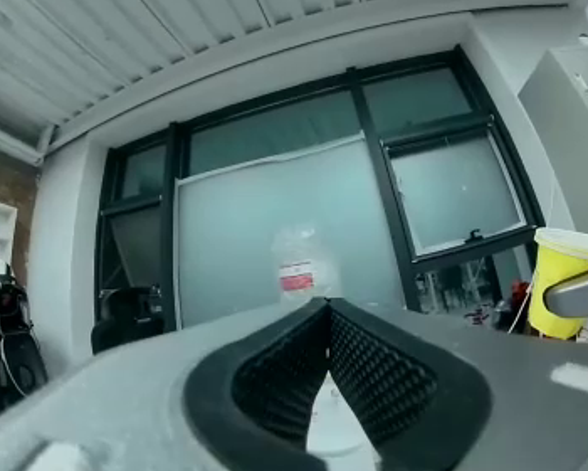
[request] Compute the depth of pixel (x=326, y=145) in camera coordinates. In m, please. Digits only.
[reply] 1.72
[request] closer to camera: pixel (x=535, y=93) or pixel (x=121, y=224)?
[reply] pixel (x=535, y=93)
[request] What depth would a depth sensor at the camera report for pixel (x=318, y=150) (m)? Digits only.
[reply] 1.74
[request] Say the depth of pixel (x=446, y=174). In m, please. Digits only.
[reply] 1.45
[request] Find the depth of pixel (x=158, y=121). In m, please. Digits only.
[reply] 2.06
[request] What is the depth value of pixel (x=496, y=222) (m)? Digits only.
[reply] 1.33
[request] How far is pixel (x=326, y=145) located from pixel (x=121, y=224) (m)? Digits only.
[reply] 2.06
